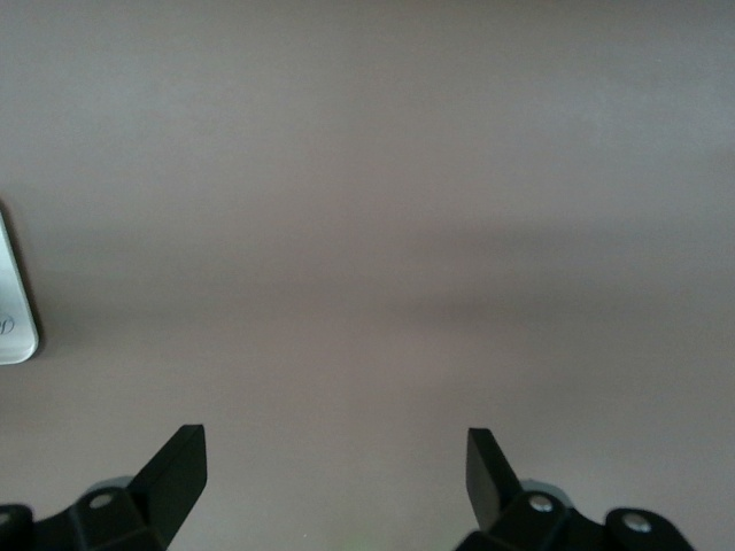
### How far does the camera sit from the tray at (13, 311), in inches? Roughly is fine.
Roughly 22 in.

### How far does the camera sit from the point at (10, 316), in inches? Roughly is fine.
Roughly 22 in.

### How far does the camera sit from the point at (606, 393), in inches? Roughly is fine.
Roughly 24 in.

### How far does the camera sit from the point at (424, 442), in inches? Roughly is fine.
Roughly 25 in.

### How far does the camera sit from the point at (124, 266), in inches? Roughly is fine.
Roughly 21 in.

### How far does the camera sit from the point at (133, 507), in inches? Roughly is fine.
Roughly 4 in.

